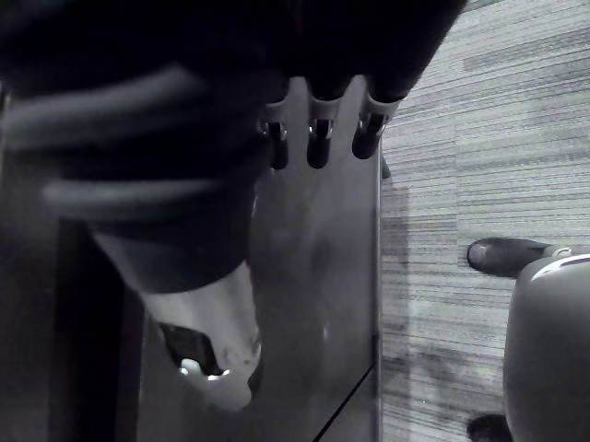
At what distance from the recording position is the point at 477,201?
1.890 feet

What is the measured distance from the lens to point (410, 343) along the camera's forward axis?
611mm

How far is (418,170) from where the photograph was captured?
65.0 cm

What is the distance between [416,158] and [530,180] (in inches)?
8.63

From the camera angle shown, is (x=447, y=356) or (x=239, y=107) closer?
(x=239, y=107)

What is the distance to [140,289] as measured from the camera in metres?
0.065

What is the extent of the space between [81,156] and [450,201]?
2.238ft

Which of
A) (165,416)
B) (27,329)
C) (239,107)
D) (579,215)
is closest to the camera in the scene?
(239,107)

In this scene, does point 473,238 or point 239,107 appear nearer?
point 239,107

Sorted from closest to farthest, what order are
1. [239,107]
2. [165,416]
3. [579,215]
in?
[239,107] < [165,416] < [579,215]

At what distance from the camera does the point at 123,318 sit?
9.1 cm

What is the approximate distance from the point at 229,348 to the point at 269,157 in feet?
0.173

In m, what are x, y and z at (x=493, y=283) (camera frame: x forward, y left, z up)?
(0.544, -0.408, -0.104)

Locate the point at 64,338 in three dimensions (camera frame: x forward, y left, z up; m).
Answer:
(0.077, 0.063, -0.030)

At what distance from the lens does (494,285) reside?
1.780 feet

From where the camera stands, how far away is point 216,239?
0.063 m

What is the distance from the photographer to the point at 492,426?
0.500m

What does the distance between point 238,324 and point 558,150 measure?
0.708 m

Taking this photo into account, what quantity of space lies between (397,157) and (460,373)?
0.490 metres

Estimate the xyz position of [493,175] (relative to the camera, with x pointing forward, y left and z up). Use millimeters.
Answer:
(566, -424, 113)

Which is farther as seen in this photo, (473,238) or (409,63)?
(473,238)

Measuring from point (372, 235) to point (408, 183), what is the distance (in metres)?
0.326

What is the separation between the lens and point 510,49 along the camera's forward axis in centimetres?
57.8
